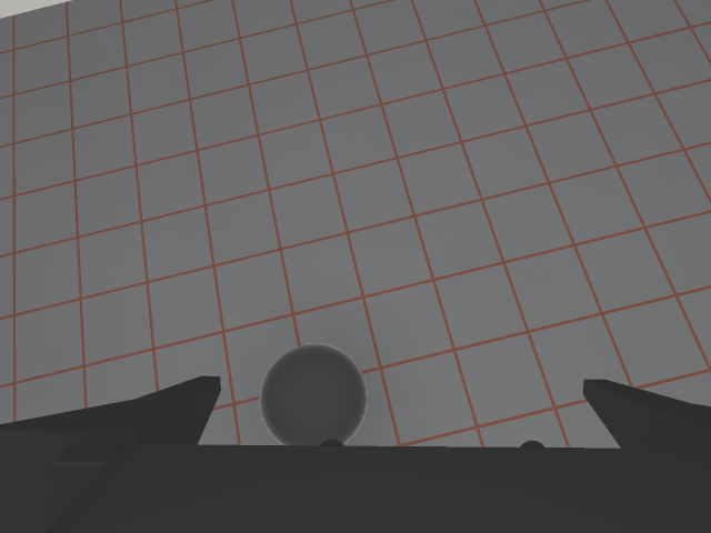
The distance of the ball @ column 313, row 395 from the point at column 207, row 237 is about 11.1 centimeters.
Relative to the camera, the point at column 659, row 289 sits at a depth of 23.0 centimeters.
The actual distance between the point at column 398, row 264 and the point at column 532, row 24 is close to 15.6 centimeters.
